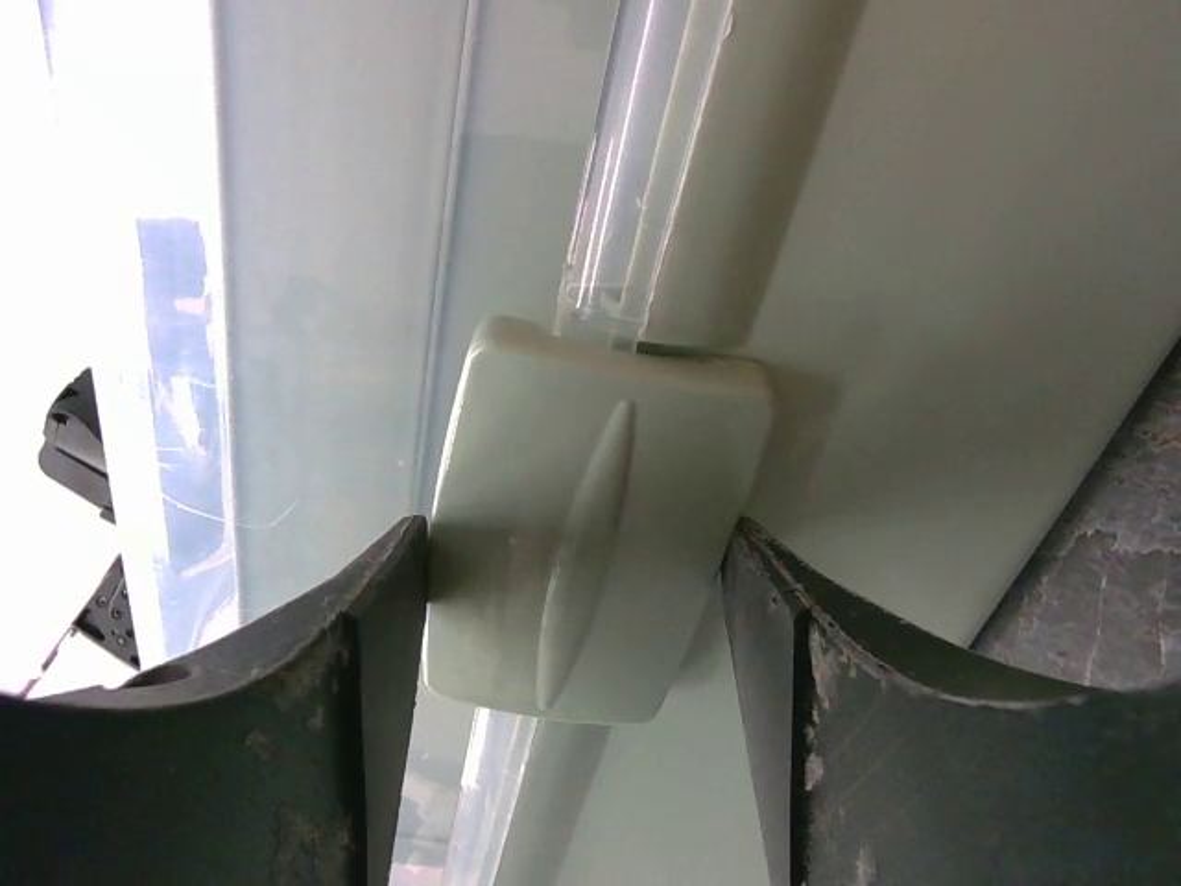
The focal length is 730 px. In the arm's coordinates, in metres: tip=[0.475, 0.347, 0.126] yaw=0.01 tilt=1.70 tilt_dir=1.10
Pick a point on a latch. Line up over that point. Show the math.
Latch: at (591, 534)
Spot straight below the gripper: (1064, 645)
Gap right in the image ≈ 0.010 m (measured in the arm's xy plane; from this camera angle, the point appears left of the landing spot)
Gap up in the image ≈ -0.018 m (measured in the arm's xy plane; from this camera angle, the point appears above the landing spot)
Image right, in the arm's axes = (cos(yaw), sin(yaw)) = (cos(0.01), sin(0.01)) = (1.000, 0.010)
Image up, in the arm's axes = (-sin(yaw), cos(yaw)) = (-0.010, 1.000)
Move = gap right · image right + gap up · image up = 0.010 · (1.000, 0.010) + (-0.018) · (-0.010, 1.000) = (0.010, -0.018) m
Target = tip + move = (0.475, 0.347) + (0.010, -0.018) = (0.485, 0.329) m
Distance to move = √(0.010² + (-0.018)²) = 0.021 m
Lined up before the move (within 0.02 m)? 0.021 ≥ 0.02, so no
